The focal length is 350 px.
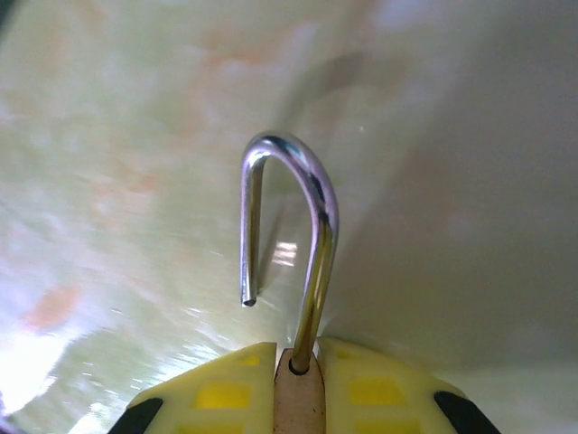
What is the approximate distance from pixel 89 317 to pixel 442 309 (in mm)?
140

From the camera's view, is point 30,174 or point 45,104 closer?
point 45,104

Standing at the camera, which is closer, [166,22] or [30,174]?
[166,22]

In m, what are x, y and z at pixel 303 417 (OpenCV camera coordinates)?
(0.002, 0.039, 0.068)

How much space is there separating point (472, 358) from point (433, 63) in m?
0.06

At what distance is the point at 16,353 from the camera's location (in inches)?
8.61

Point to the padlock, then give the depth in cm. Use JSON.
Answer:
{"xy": [298, 402], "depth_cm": 7.1}

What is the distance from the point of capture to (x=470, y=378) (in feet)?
0.24

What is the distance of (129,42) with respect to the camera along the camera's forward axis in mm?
74

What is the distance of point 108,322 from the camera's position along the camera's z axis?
0.14m

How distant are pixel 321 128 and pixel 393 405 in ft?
0.17

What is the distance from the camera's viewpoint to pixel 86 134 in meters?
0.09

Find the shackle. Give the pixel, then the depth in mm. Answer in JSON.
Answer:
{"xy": [326, 226], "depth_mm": 65}

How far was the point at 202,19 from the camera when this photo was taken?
0.07 meters

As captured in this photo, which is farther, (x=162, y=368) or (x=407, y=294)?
(x=162, y=368)

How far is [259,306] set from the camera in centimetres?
9.4

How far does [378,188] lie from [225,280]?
0.168 ft

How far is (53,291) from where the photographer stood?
151 mm

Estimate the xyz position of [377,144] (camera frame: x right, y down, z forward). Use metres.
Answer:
(0.015, -0.013, 0.061)
